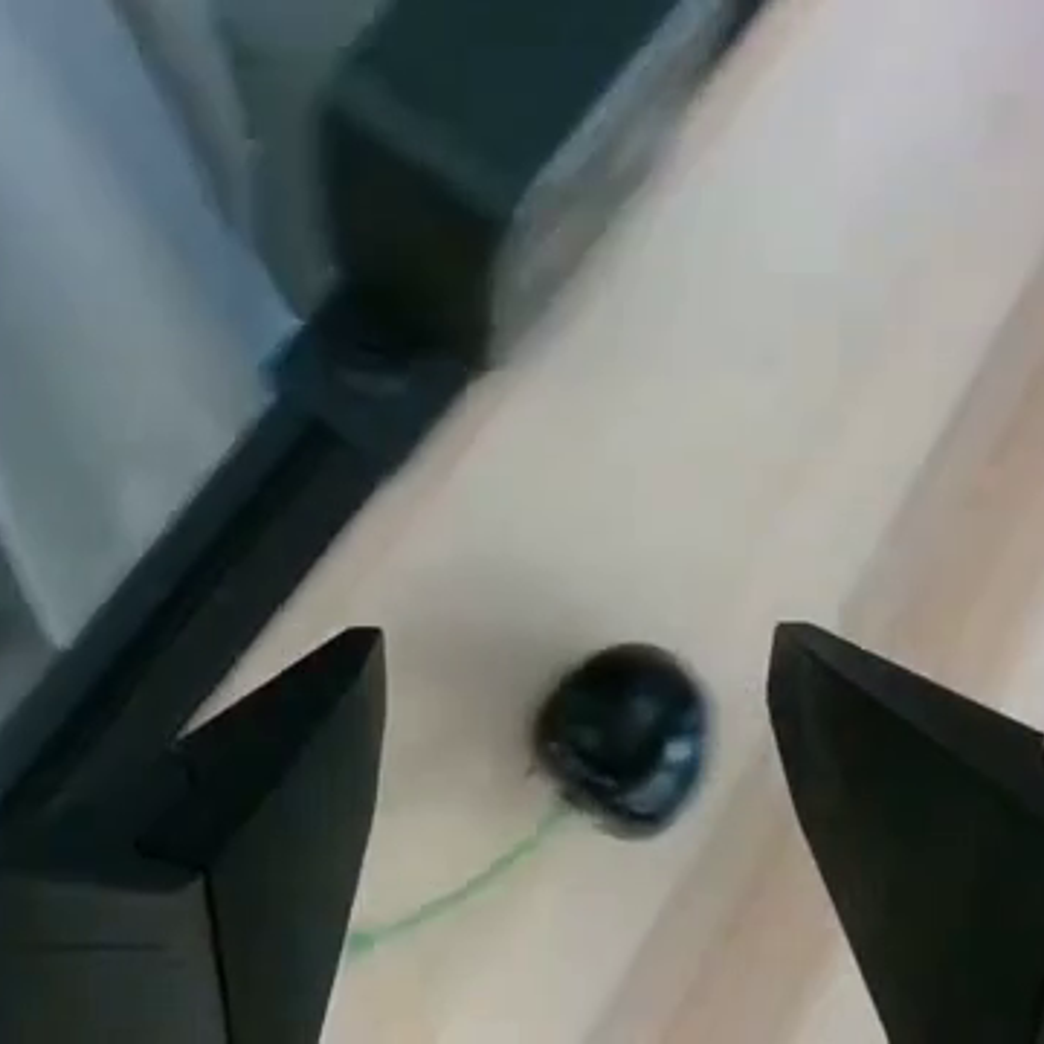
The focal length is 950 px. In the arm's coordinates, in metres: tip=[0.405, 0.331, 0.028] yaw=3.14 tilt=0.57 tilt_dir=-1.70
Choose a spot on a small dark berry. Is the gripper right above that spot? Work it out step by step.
Small dark berry: at (627, 738)
Spot straight below the gripper: (563, 686)
Gap right in the image ≈ 0.009 m
Gap up in the image ≈ -0.008 m
Image right, in the arm's axes = (cos(yaw), sin(yaw)) = (cos(3.14), sin(3.14)) = (-1.000, 0.002)
Image up, in the arm's axes = (-sin(yaw), cos(yaw)) = (-0.002, -1.000)
Move = gap right × image right + gap up × image up = 0.009 × (-1.000, 0.002) + (-0.008) × (-0.002, -1.000) = (-0.009, 0.008) m
Goal = tip + move = (0.405, 0.331) + (-0.009, 0.008) = (0.396, 0.339) m
Length of the move = √((-0.009)² + 0.008²) = 0.012 m
Lined up (within 0.02 m)? 0.012 < 0.02, so yes
